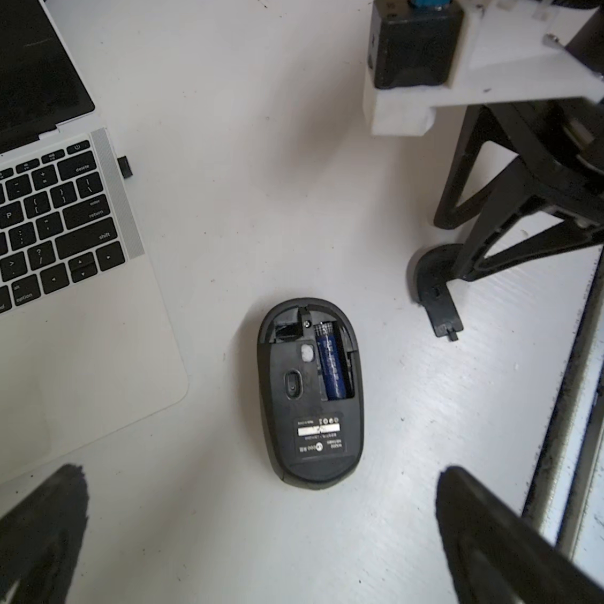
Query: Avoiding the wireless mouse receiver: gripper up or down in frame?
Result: down
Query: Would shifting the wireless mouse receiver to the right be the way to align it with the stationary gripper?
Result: yep
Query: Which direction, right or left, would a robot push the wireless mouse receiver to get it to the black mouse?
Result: right
